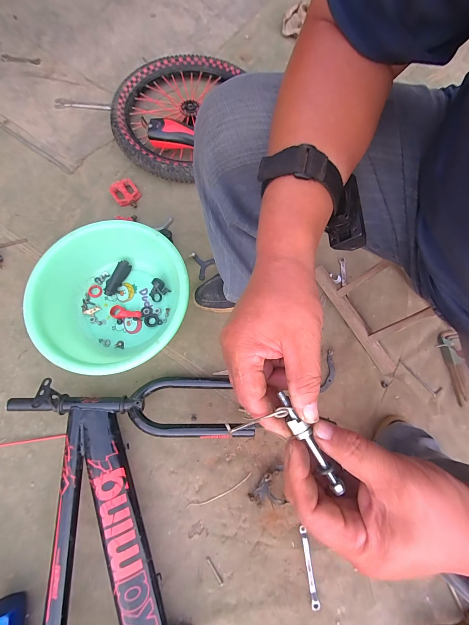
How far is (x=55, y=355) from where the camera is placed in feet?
1.768

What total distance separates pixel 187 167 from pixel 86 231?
0.345 m

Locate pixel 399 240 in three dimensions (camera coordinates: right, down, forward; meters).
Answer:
(0.210, -0.092, 0.341)

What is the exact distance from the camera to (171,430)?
0.564m

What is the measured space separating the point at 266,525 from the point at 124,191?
93.2 centimetres

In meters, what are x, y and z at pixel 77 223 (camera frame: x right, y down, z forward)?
(-0.458, -0.259, 0.782)

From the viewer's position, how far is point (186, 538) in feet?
1.840

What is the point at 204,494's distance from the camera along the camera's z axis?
1.920 ft

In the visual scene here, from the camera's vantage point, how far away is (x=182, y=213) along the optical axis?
0.840m

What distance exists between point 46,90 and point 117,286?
81.7cm

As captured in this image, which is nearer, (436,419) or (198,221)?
(436,419)

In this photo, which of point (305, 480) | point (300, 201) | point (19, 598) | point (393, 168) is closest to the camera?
point (305, 480)

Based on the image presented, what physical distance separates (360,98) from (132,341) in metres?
0.640

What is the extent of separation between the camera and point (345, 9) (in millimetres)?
190

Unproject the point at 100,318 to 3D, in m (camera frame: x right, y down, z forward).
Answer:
(-0.349, 0.016, 0.694)

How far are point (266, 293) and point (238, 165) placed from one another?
179mm

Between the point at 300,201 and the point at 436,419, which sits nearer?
the point at 300,201

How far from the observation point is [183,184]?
829 millimetres

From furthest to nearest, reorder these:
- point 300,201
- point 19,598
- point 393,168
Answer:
point 19,598 → point 393,168 → point 300,201

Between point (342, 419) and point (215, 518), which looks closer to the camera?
point (215, 518)

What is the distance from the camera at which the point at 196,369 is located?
66.6 cm

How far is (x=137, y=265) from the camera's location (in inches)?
28.76

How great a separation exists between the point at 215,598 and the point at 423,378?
0.663 metres
